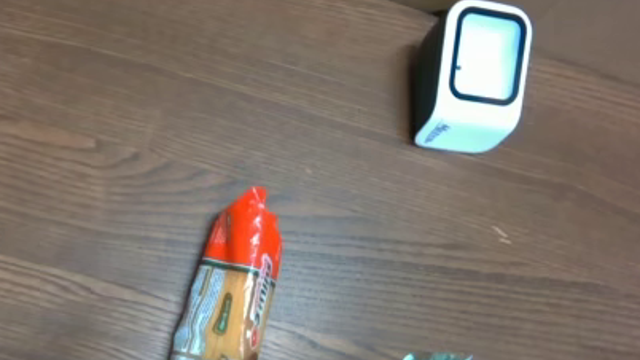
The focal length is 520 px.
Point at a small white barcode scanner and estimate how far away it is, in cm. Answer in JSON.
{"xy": [468, 77], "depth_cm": 47.7}
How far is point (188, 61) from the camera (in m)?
0.50
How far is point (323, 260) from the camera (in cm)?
48.3
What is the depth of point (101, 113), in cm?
47.3
